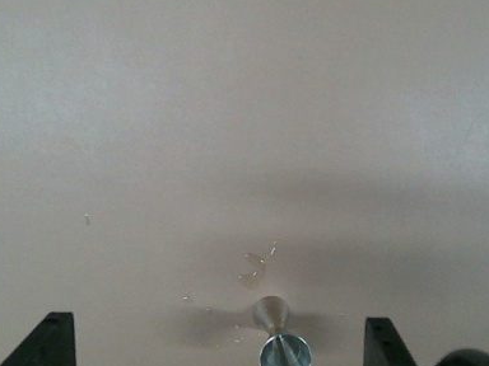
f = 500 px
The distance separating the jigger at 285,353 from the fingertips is 12.9 inches.
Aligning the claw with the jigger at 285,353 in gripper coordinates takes 1.7 inches to the right and 5.9 inches down.
